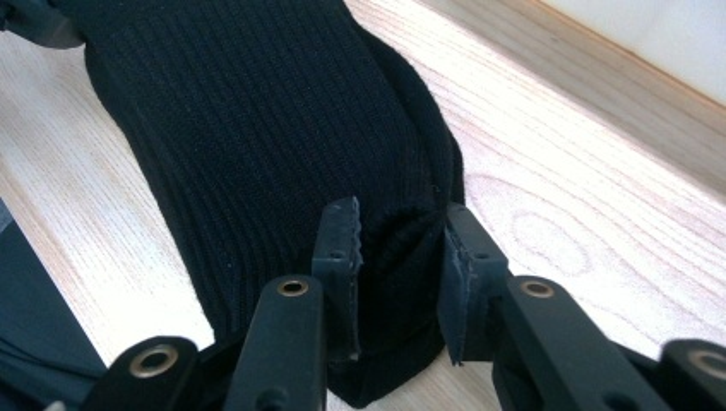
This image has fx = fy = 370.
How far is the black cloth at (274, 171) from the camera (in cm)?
10.2
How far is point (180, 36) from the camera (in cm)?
9.9
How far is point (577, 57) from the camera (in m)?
0.126
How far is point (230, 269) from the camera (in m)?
0.099
